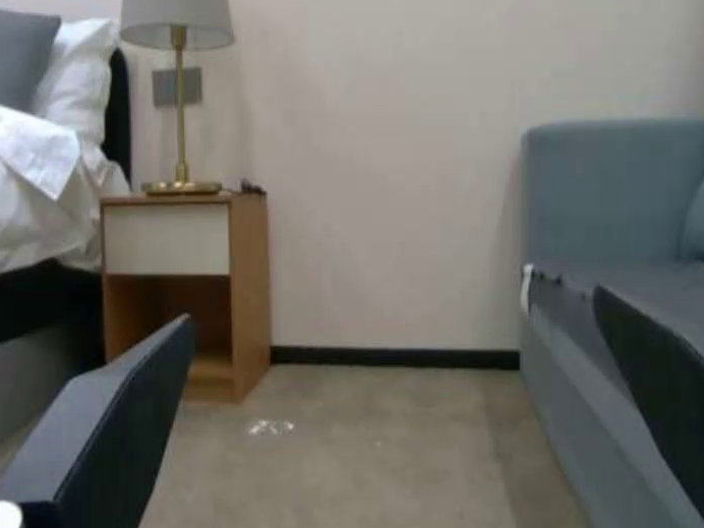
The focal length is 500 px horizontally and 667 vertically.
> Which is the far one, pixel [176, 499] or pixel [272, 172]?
My answer is pixel [272, 172].
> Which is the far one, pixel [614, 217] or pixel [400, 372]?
My answer is pixel [400, 372].
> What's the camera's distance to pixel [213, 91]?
5.5ft.
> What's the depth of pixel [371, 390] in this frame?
Somewhere near 4.9ft.
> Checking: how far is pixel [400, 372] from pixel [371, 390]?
approx 0.5ft
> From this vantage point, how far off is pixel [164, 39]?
Maybe 4.8ft.
